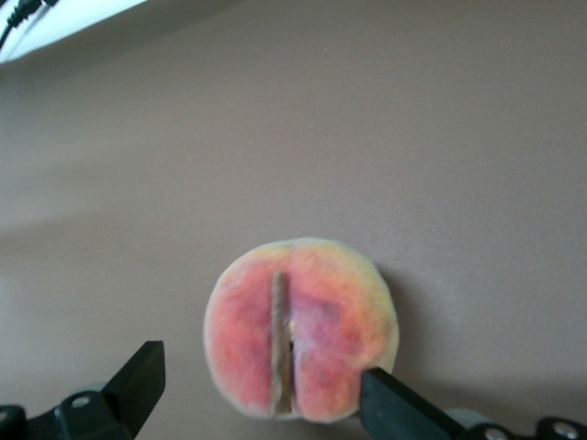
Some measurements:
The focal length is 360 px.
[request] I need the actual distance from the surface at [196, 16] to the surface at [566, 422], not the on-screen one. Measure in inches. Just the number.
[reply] 15.0
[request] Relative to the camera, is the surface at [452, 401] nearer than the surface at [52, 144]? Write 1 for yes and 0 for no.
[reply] 1
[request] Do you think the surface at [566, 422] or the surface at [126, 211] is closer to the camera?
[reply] surface at [566, 422]
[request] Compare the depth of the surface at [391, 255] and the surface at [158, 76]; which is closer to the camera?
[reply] surface at [391, 255]
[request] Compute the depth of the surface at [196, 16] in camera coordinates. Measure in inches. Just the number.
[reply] 12.9
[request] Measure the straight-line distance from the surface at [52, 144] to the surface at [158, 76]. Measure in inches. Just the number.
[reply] 5.8
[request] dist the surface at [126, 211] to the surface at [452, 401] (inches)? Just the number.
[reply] 10.3
